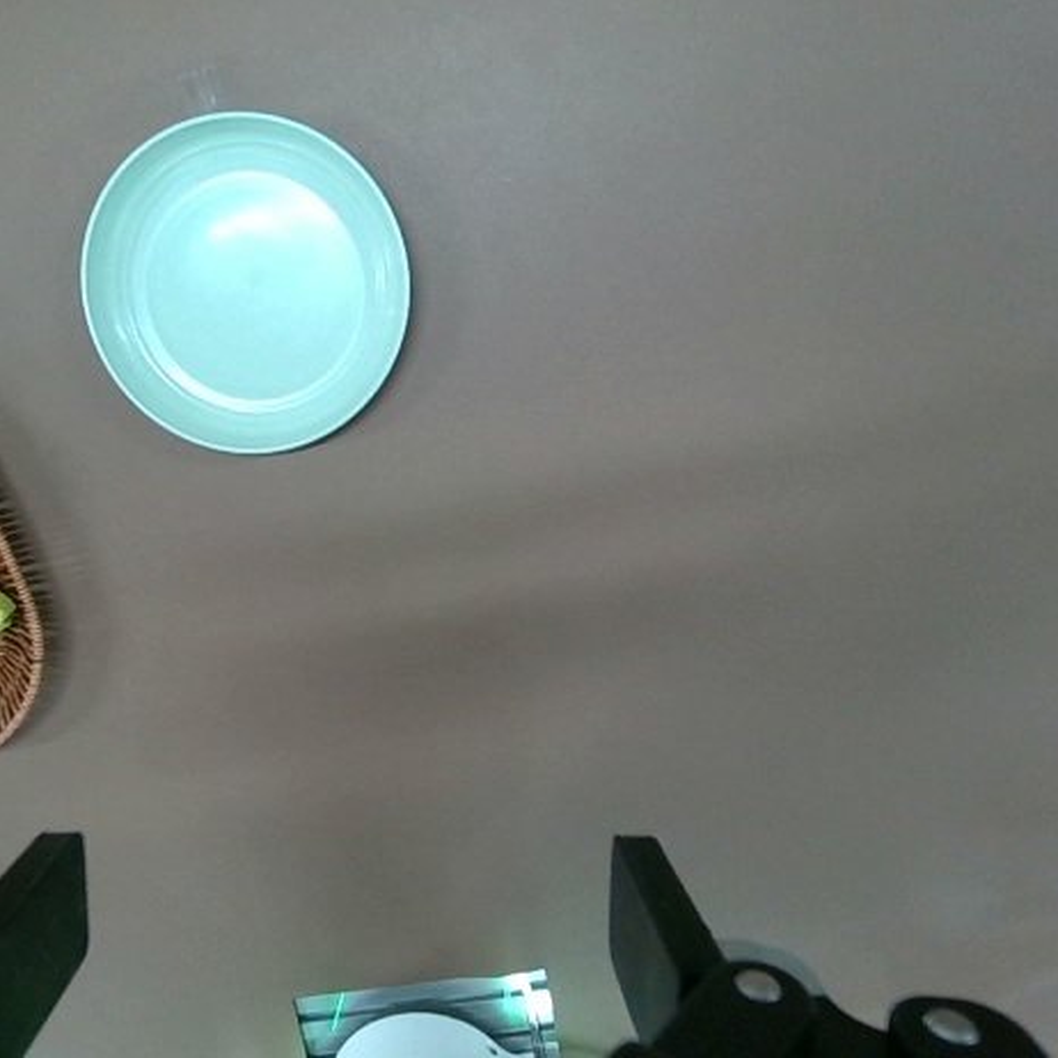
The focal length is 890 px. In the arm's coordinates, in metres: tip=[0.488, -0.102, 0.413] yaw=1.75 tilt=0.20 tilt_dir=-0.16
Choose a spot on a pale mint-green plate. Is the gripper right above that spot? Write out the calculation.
Pale mint-green plate: pixel (246, 273)
Where the gripper would land: (435, 433)
Gap right in the picture ≈ -0.115 m
Gap up in the picture ≈ 0.101 m
Picture right, in the arm's axes = (cos(yaw), sin(yaw)) = (cos(1.75), sin(1.75)) = (-0.178, 0.984)
Picture up, in the arm's axes = (-sin(yaw), cos(yaw)) = (-0.984, -0.178)
Move = gap right * picture right + gap up * picture up = -0.115 * (-0.178, 0.984) + 0.101 * (-0.984, -0.178) = (-0.079, -0.131) m
Goal = tip + move = (0.488, -0.102) + (-0.079, -0.131) = (0.409, -0.233) m
Distance to move = sqrt((-0.079)^2 + (-0.131)^2) = 0.153 m
Lined up (within 0.02 m)? 0.153 >= 0.02, so no
